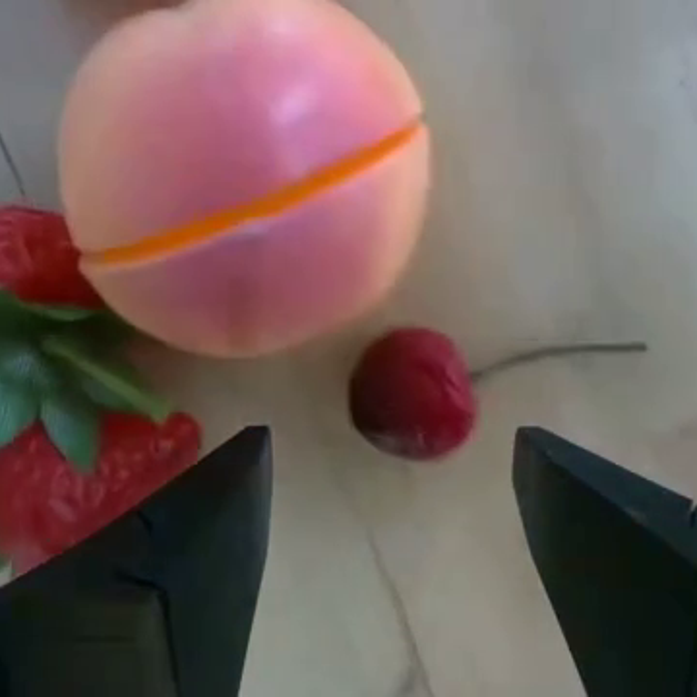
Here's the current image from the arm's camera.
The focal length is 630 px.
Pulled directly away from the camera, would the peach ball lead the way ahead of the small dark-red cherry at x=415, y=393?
no

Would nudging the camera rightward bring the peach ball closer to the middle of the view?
no

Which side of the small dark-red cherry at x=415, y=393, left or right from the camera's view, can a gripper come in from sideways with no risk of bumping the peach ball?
right

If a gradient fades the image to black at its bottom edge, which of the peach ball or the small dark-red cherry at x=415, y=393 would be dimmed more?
the small dark-red cherry

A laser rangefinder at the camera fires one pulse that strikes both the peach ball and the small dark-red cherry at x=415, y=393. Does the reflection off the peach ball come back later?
no

